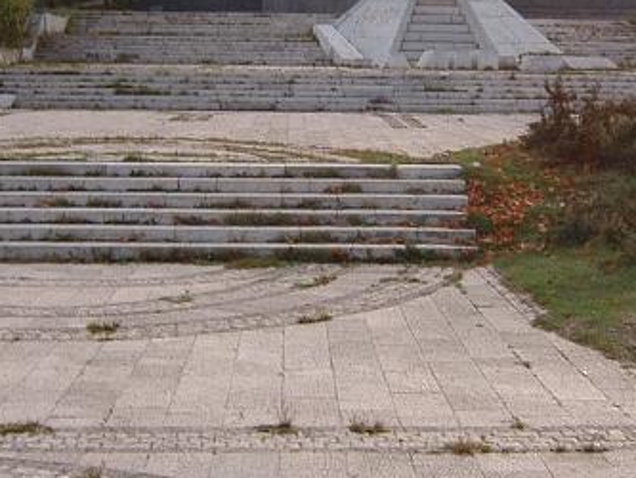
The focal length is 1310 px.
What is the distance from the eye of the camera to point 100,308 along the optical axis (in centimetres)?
954

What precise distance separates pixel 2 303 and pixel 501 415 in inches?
175

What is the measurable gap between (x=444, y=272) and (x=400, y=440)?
488 cm

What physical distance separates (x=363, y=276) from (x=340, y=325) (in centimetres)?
194

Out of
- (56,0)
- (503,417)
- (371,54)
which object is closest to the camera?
(503,417)

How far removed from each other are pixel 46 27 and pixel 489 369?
26.7 meters

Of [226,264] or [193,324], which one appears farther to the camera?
[226,264]

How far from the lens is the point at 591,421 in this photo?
261 inches

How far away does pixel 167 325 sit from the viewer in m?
8.96

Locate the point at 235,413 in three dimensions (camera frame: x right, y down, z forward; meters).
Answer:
(-0.42, 0.89, 6.74)

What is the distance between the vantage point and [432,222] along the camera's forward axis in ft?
40.3

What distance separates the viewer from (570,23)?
3552 cm

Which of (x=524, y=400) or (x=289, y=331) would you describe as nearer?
(x=524, y=400)

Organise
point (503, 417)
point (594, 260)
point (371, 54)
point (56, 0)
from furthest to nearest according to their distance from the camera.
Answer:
point (56, 0) > point (371, 54) > point (594, 260) > point (503, 417)

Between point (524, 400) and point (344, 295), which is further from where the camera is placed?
point (344, 295)

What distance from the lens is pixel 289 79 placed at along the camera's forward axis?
24.2m

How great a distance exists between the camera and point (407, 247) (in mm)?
11617

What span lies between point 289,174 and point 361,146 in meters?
3.22

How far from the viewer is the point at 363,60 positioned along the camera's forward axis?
3030cm

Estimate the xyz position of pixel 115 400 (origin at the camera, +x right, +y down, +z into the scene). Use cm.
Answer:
(-106, 84, 698)

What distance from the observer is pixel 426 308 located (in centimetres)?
967

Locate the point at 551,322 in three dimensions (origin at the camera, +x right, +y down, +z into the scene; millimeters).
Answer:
(1599, 567, 8989)

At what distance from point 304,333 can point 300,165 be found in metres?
4.81
